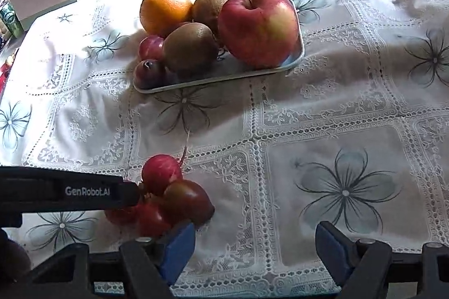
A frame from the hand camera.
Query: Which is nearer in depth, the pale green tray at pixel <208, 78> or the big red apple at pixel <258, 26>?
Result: the big red apple
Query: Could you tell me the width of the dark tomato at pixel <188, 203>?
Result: about 4.3 cm
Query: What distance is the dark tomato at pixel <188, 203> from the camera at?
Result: about 23.3 cm
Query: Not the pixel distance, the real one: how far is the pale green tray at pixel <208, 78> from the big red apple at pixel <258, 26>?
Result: about 7.8 cm
